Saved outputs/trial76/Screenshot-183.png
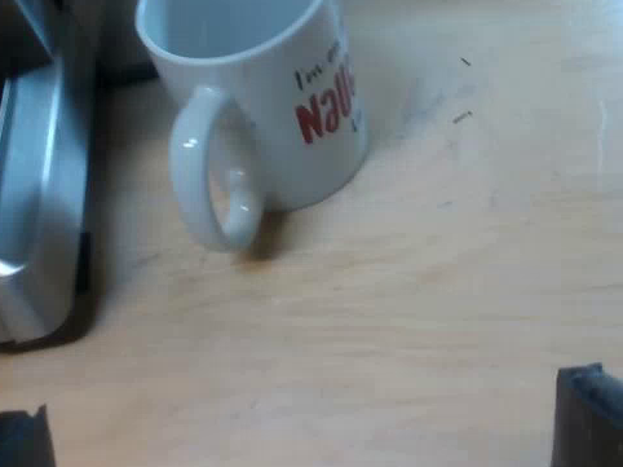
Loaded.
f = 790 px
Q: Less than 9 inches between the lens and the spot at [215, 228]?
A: nope
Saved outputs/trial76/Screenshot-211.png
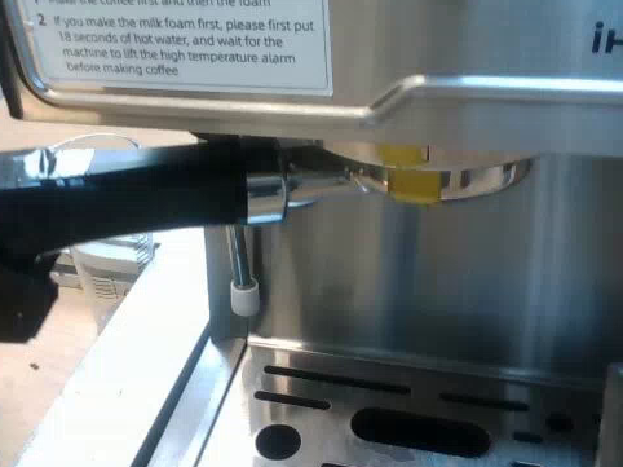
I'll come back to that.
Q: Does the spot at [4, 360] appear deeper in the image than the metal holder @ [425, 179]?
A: yep
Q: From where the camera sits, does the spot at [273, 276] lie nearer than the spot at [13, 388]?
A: yep
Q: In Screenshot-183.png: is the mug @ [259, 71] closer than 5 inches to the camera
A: nope
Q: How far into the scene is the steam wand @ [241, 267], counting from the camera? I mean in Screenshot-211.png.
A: 13.4 inches
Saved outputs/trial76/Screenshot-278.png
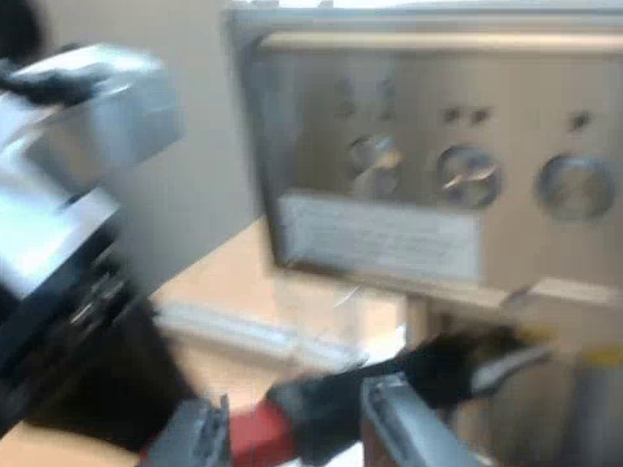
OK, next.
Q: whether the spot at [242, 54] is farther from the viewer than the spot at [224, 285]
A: nope
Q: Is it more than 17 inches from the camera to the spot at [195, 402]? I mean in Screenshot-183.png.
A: nope
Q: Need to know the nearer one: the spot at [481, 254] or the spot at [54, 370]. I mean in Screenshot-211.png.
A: the spot at [481, 254]
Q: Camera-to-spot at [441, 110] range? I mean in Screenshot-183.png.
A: 15.1 inches
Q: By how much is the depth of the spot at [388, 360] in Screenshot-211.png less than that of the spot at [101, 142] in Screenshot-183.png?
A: 2.6 inches
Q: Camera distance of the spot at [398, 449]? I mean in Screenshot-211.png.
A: 12.3 inches
